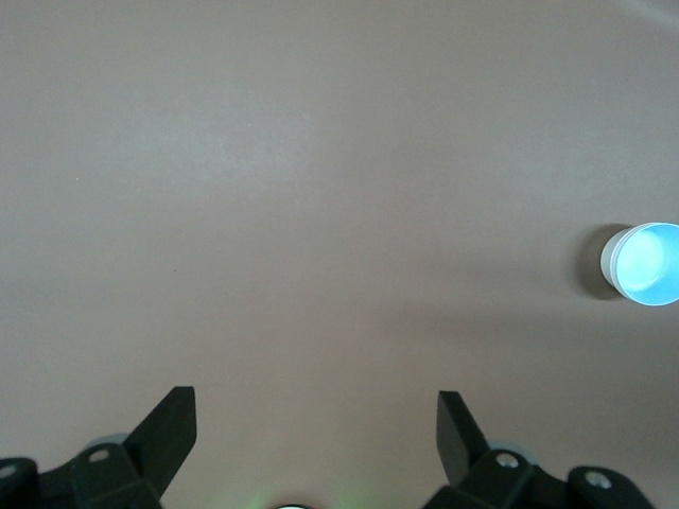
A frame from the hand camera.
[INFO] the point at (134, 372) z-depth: 68.6 centimetres
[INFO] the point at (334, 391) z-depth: 68.2 centimetres
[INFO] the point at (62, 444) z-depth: 70.9 centimetres
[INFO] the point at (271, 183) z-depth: 63.4 centimetres
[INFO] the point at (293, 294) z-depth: 66.0 centimetres
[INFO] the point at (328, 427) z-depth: 69.3 centimetres
